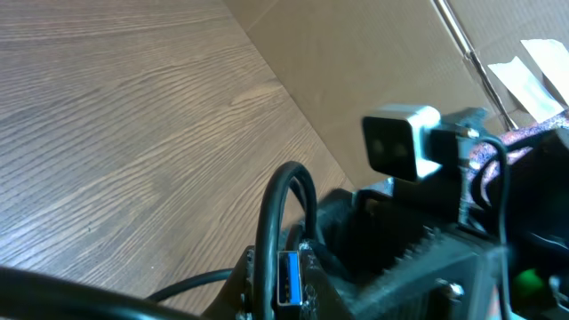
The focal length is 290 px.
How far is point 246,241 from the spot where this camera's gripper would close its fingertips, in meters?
0.459

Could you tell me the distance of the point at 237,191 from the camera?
56.7cm

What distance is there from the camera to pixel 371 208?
19.9 cm

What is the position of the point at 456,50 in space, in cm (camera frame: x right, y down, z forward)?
(39.8, -25.7, 66.6)

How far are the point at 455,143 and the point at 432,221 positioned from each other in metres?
0.049

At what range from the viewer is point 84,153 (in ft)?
1.287

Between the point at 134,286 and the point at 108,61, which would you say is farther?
the point at 108,61

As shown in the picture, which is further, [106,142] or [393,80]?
[393,80]

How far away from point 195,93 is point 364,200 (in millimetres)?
483

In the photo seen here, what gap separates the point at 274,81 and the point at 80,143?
0.553m

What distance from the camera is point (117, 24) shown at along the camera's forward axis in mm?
519

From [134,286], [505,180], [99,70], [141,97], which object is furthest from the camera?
[141,97]

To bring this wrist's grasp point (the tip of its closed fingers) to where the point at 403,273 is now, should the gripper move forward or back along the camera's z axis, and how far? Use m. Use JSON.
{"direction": "forward", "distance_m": 0.032}

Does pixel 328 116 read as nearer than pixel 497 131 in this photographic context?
No

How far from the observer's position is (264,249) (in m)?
0.081

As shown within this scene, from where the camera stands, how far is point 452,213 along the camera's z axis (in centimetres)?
16.9

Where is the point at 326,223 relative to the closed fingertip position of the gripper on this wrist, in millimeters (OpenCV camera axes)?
(28, 8, 96)

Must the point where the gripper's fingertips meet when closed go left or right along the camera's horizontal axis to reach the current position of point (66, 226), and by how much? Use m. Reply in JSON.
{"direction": "left", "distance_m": 0.264}

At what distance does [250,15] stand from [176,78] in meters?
0.366

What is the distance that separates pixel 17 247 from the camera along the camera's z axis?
1.009ft

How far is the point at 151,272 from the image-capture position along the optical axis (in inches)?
15.54

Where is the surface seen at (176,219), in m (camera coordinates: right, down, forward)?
(-0.171, 0.092, 0.453)

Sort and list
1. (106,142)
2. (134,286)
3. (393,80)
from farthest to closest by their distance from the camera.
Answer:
(393,80) > (106,142) > (134,286)

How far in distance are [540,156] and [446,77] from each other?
60.6 cm

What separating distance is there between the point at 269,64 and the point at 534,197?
771 mm

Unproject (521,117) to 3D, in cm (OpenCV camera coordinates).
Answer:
(55.5, -10.0, 67.2)

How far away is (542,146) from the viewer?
0.590 ft
